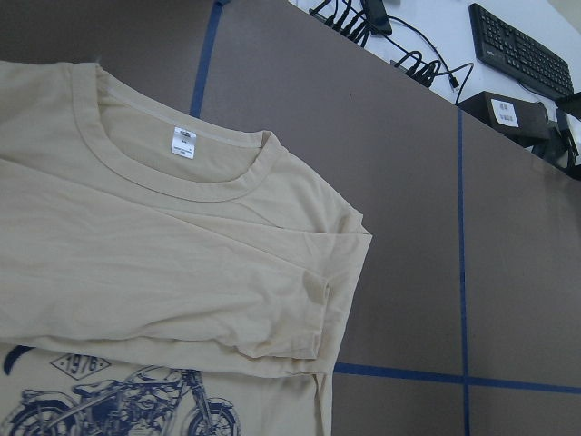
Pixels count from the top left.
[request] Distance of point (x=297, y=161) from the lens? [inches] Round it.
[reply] I'd estimate 18 inches.
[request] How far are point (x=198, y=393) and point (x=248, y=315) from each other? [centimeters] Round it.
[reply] They're about 8 centimeters apart.
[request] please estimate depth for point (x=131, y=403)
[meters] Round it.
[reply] Looks like 0.31 meters.
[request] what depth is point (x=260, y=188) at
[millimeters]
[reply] Looks like 418 millimeters.
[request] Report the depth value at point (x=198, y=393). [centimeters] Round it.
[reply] Its depth is about 34 centimeters.
